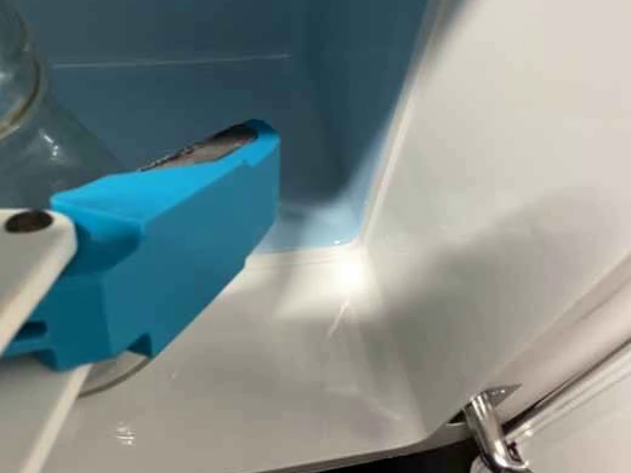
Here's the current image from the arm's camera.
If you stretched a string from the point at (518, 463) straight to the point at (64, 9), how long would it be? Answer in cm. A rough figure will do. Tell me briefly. Best guess: 27 centimetres.
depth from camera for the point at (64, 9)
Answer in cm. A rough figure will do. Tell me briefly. Looks like 25 centimetres.
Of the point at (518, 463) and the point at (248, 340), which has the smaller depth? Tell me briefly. It's the point at (518, 463).
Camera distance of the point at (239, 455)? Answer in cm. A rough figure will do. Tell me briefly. Roughly 18 centimetres from the viewpoint.
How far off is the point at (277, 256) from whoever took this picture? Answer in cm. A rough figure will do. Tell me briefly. The point at (277, 256) sits about 22 centimetres away.
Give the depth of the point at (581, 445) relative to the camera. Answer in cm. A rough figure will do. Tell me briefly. About 13 centimetres from the camera.
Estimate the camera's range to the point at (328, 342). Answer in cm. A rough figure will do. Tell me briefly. 20 centimetres, roughly.
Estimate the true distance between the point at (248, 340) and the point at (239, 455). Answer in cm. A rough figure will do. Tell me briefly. The distance is about 4 centimetres.
